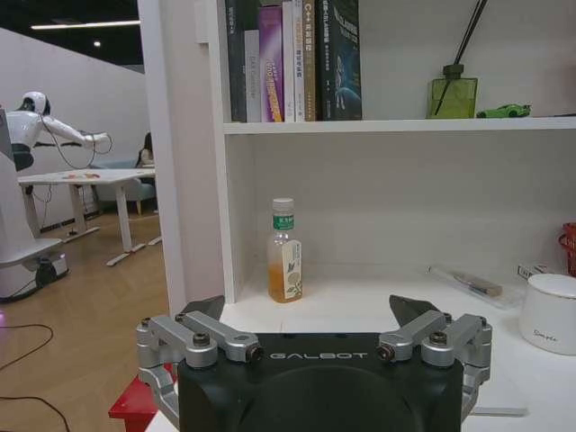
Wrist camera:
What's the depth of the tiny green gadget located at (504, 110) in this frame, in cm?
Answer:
54.8 cm.
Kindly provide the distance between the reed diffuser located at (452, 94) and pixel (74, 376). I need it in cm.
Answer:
191.5 cm.
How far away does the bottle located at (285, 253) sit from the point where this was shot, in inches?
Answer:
26.6 in.
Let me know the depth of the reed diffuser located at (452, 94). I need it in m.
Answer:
0.750 m.
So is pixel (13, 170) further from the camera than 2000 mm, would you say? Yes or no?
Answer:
Yes.
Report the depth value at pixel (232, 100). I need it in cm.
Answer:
66.5 cm.
